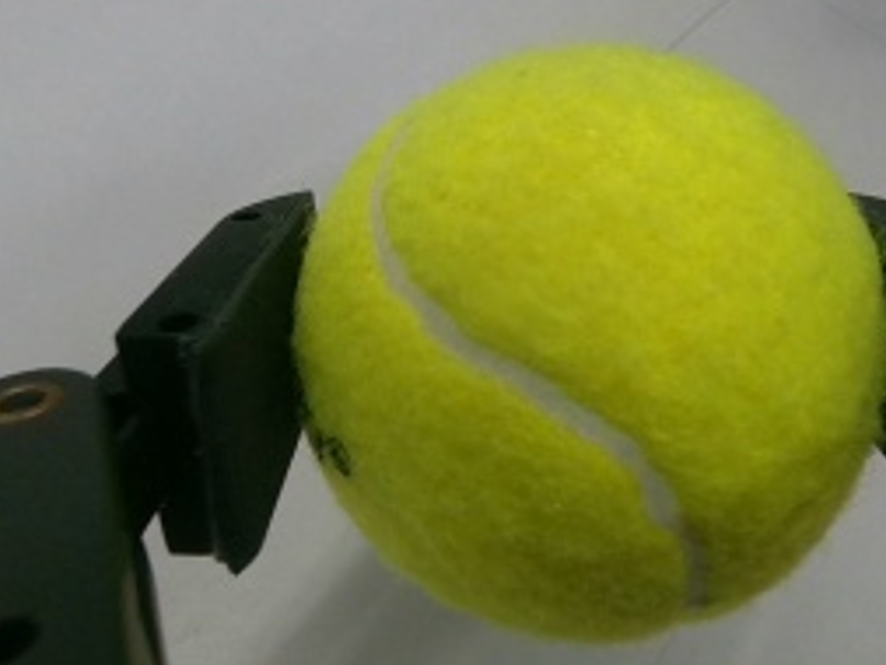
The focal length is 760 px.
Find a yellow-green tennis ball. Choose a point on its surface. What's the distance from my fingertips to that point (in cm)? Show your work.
Where the fingertips would meet: at (558, 278), depth ≈ 10.8 cm
Yellow-green tennis ball: at (593, 337), depth ≈ 5.4 cm
Forward = object depth - fingertip depth = 5.4 - 10.8 = -5.4 cm
Right of the fingertips ≈ 0.0 cm
Down from the fingertips ≈ 0.7 cm
Total distance = √(forward² + right² + down²) = √((-5.4)² + 0.0² + 0.7²) = 5.4 cm
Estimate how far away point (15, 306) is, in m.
0.15
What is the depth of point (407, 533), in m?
0.06
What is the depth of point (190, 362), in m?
0.07
